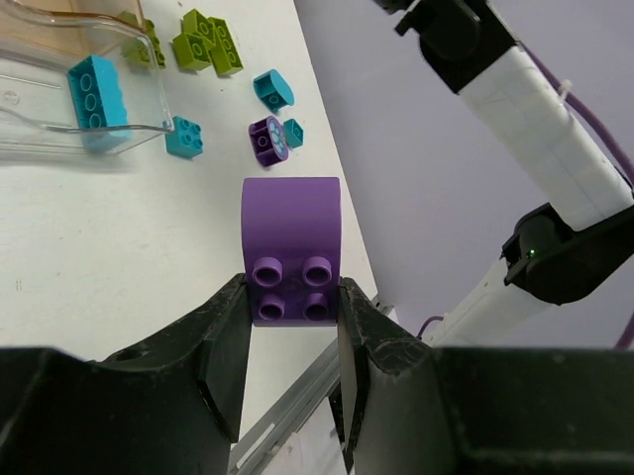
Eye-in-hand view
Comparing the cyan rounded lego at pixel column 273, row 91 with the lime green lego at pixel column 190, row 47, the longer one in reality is the cyan rounded lego.
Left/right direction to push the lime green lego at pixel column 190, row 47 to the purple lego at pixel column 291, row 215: right.
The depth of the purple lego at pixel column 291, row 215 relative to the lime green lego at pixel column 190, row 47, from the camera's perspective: closer.
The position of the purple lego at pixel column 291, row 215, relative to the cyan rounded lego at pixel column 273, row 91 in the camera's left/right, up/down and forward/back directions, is 1.8 inches right, 8.2 inches down and 17.3 inches back.
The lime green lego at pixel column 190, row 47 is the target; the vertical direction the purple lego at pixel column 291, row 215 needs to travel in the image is up.
